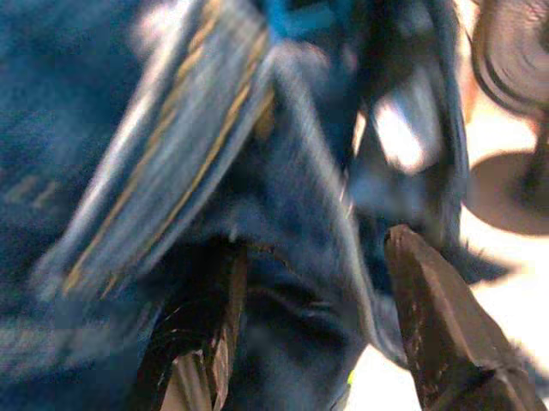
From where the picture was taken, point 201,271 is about 7.5 centimetres away.
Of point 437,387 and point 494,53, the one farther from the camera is point 494,53.
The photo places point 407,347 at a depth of 8.1 centimetres.
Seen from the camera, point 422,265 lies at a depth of 7.9 centimetres.
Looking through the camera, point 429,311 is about 7.3 centimetres away.
